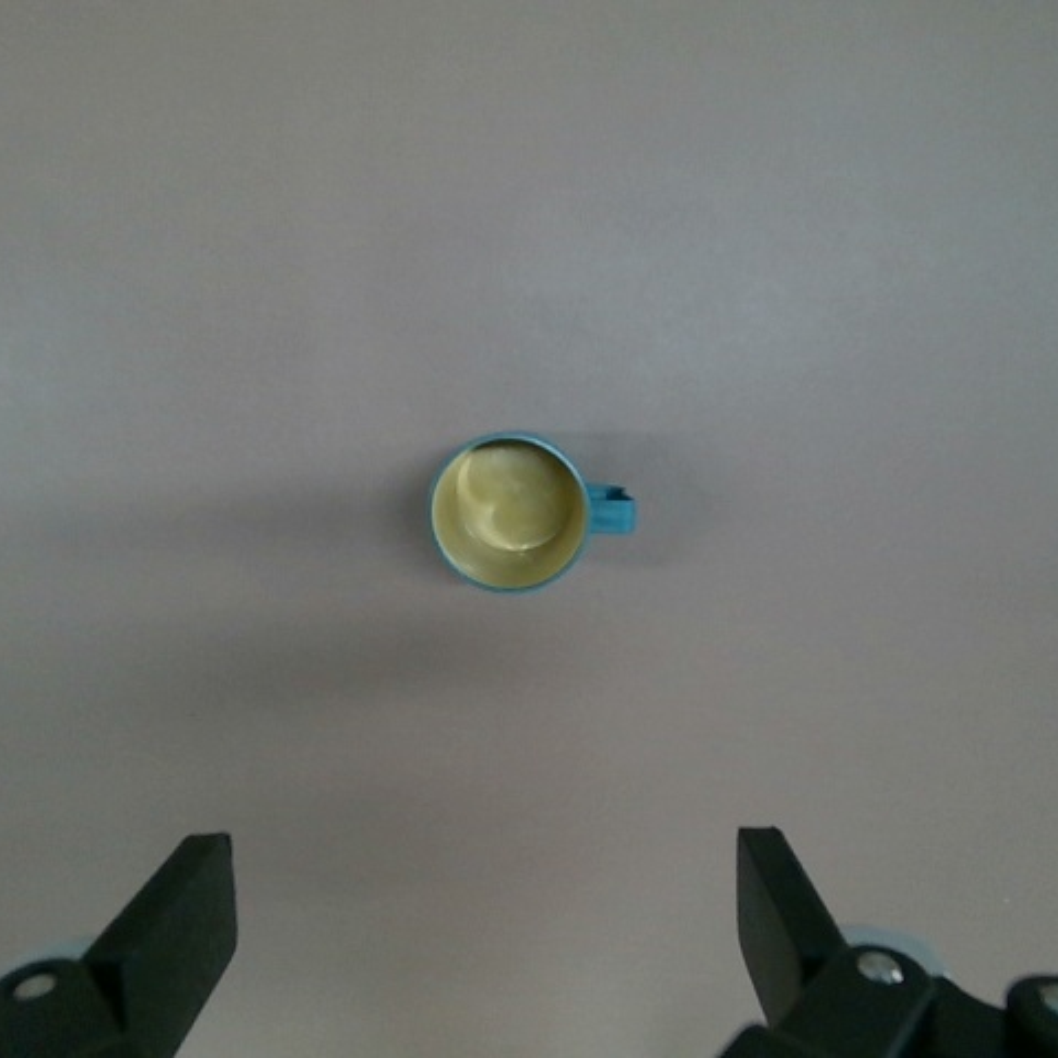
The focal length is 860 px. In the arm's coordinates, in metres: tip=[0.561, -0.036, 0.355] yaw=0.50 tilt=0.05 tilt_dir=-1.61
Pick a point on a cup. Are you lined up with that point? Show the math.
Cup: at (516, 512)
Going straight down, the gripper lands at: (536, 533)
Error right in the picture ≈ -0.013 m
Error up in the picture ≈ 0.013 m
Picture right, in the arm's axes = (cos(yaw), sin(yaw)) = (cos(0.50), sin(0.50)) = (0.878, 0.479)
Picture up, in the arm's axes = (-sin(yaw), cos(yaw)) = (-0.479, 0.878)
Move = error right · picture right + error up · picture up = -0.013 · (0.878, 0.479) + 0.013 · (-0.479, 0.878) = (-0.018, 0.005) m
Goal = tip + move = (0.561, -0.036) + (-0.018, 0.005) = (0.543, -0.031) m
Distance to move = √((-0.018)² + 0.005²) = 0.019 m
Lined up (within 0.02 m)? 0.019 < 0.02, so yes
